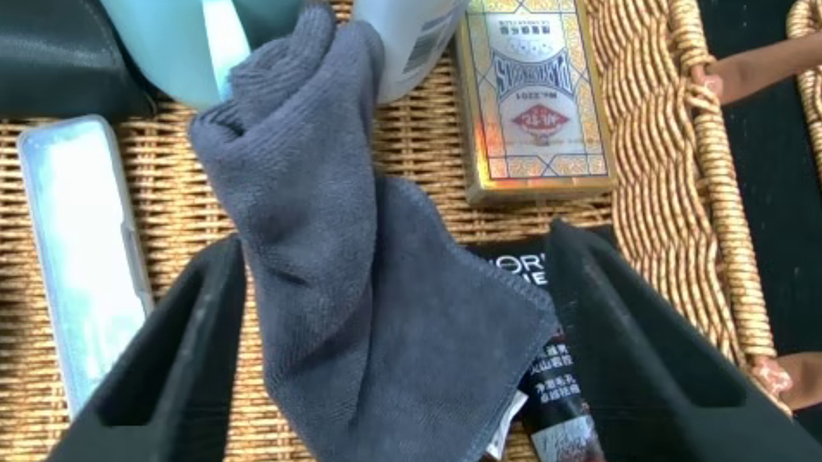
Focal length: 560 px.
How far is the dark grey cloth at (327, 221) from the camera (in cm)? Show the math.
Actual size ≈ 15.0 cm
Edges: (231, 73), (480, 456)
Apparent size = √((480 − 231)² + (456 − 73)²) = 457 px
Depth = focal length × actual size ÷ apparent size = 560 × 15.0 ÷ 457 = 18.4 cm
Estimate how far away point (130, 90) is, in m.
0.216
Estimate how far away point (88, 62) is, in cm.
20.5
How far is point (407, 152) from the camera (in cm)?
25.0
